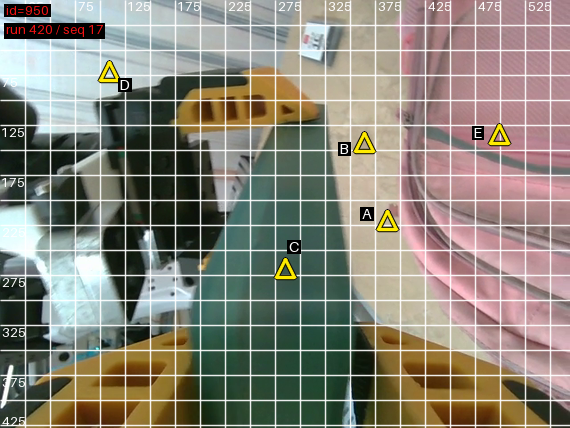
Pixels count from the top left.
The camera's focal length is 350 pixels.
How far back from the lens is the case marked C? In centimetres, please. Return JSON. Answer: {"estimate_cm": 6.7}
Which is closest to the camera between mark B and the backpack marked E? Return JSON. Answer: {"estimate": "backpack marked E"}
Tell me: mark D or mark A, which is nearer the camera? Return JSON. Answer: {"estimate": "mark A"}
